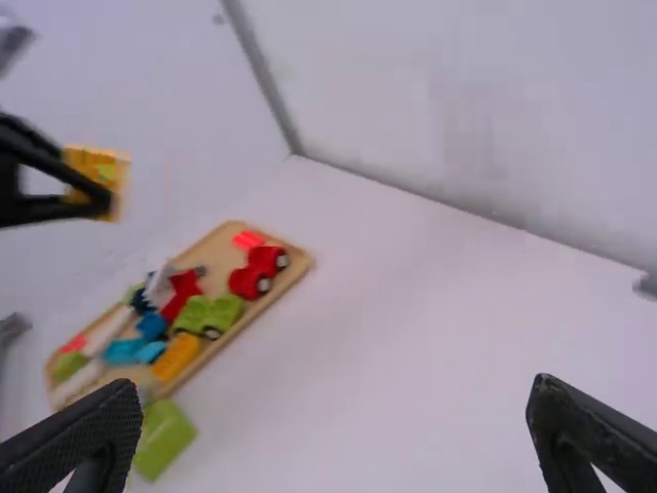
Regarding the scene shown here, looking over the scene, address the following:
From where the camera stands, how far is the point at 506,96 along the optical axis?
1.397 feet

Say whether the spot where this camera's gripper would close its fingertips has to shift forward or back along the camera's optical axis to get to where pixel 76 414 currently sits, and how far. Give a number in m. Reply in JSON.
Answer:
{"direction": "back", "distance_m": 0.021}

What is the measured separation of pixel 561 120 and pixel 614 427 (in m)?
0.404

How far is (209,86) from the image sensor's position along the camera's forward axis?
2.553 ft

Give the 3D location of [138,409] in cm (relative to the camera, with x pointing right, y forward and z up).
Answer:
(-4.6, 9.5, -3.8)

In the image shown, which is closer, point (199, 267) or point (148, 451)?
point (148, 451)

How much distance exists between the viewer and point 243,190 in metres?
0.881

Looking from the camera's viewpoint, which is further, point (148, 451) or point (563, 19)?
point (148, 451)

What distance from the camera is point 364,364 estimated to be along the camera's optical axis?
42.0cm

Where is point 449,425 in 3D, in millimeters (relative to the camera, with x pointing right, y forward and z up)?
(101, 340, -148)

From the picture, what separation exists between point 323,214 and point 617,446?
2.053 feet

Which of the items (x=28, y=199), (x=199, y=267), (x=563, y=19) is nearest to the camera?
(x=28, y=199)

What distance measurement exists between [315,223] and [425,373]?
1.129 ft

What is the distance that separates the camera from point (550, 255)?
44.2 centimetres

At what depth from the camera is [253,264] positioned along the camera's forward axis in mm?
584

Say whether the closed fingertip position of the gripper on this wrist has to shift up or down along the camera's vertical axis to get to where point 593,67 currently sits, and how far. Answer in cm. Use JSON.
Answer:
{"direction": "up", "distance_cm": 19.3}

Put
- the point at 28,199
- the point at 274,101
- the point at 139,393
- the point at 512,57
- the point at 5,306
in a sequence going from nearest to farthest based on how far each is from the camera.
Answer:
the point at 28,199 → the point at 512,57 → the point at 139,393 → the point at 5,306 → the point at 274,101

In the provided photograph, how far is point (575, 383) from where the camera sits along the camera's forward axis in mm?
330

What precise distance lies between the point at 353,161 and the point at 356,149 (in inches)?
1.53

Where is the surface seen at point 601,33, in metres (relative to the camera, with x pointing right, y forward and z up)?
(0.220, 0.323, 0.177)

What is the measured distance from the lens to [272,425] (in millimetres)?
402

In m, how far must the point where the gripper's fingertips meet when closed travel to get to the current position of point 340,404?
0.321

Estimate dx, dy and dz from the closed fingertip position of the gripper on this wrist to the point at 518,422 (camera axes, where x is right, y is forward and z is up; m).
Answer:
(0.152, 0.227, -0.103)

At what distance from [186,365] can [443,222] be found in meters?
0.382

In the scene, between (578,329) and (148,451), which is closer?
(578,329)

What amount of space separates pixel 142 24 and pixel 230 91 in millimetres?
187

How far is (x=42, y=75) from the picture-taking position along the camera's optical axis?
62.8cm
